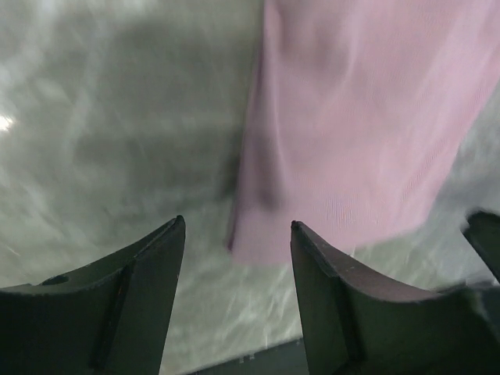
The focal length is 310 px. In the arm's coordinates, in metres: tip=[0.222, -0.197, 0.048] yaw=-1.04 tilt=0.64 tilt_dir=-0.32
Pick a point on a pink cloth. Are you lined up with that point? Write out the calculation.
Pink cloth: at (370, 91)
Going straight down, the gripper lands at: (207, 193)
Error right in the image ≈ 0.112 m
Error up in the image ≈ 0.051 m
Image right, in the arm's axes = (cos(yaw), sin(yaw)) = (cos(-1.04), sin(-1.04)) = (0.506, -0.862)
Image up, in the arm's axes = (-sin(yaw), cos(yaw)) = (0.862, 0.506)
Move = error right × image right + error up × image up = 0.112 × (0.506, -0.862) + 0.051 × (0.862, 0.506) = (0.101, -0.071) m
New position = tip + move = (0.222, -0.197) + (0.101, -0.071) = (0.323, -0.268) m
Length of the move = √(0.101² + (-0.071)²) = 0.123 m
Lined up (within 0.02 m)? 0.123 ≥ 0.02, so no
